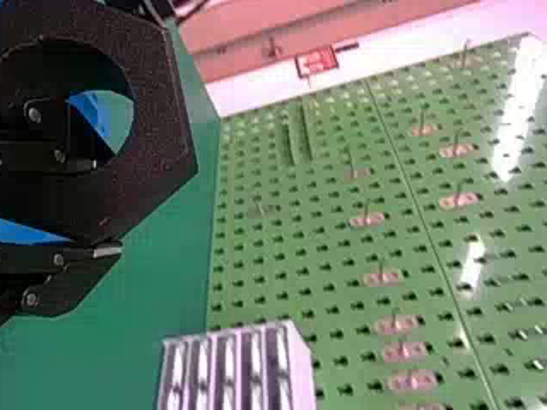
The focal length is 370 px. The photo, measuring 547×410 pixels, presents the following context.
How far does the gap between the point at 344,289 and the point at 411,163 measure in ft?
1.24

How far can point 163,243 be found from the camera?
69.0cm

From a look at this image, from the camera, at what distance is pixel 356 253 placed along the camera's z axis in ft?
2.62

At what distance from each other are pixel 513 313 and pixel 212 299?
0.58 meters

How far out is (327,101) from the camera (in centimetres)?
117.8

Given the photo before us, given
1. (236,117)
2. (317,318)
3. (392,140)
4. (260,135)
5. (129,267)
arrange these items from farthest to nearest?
(236,117)
(260,135)
(392,140)
(317,318)
(129,267)

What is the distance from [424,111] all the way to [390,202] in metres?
0.33

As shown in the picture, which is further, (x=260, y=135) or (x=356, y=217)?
(x=260, y=135)

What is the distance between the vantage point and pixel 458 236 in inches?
29.78

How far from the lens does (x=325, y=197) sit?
3.030 feet

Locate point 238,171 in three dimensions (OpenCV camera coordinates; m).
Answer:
(-0.102, -0.097, 1.079)

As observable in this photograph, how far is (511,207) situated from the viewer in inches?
30.12

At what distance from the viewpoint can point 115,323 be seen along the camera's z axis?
0.51 m

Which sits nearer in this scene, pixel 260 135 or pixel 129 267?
pixel 129 267

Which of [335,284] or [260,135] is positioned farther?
[260,135]

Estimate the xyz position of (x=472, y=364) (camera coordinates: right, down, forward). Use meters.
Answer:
(0.328, 0.264, 0.604)

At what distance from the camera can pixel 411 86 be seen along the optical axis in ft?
3.64

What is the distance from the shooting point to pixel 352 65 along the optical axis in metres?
1.47

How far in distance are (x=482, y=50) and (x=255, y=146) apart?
74.9 centimetres

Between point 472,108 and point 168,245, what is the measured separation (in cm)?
84.4

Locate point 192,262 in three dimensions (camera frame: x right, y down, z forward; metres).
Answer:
(-0.175, 0.123, 0.793)

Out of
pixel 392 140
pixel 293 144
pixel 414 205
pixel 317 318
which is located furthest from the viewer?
pixel 293 144

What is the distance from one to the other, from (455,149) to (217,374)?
0.75m
